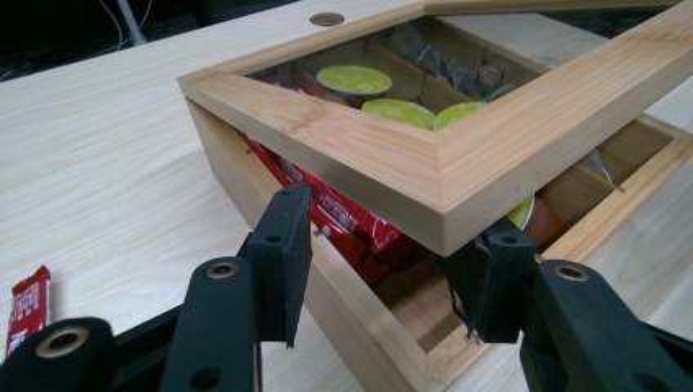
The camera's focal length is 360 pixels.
[INFO] the spot at pixel <383, 325> camera distance: 13.3cm
[INFO] distance between the spot at pixel <574, 75> and the spot at pixel <383, 325>: 10.7cm
[INFO] measured distance the spot at pixel <626, 82> to the spot at pixel <389, 182>: 7.9cm
[INFO] the spot at pixel <574, 75>/the spot at pixel <115, 160> closer to camera: the spot at pixel <574, 75>
[INFO] camera range to the spot at pixel <634, 249>: 24.2cm
[INFO] depth reading for the spot at pixel <389, 182>: 8.3cm
[INFO] distant one of the spot at pixel <600, 188>, the spot at pixel <626, 82>: the spot at pixel <600, 188>
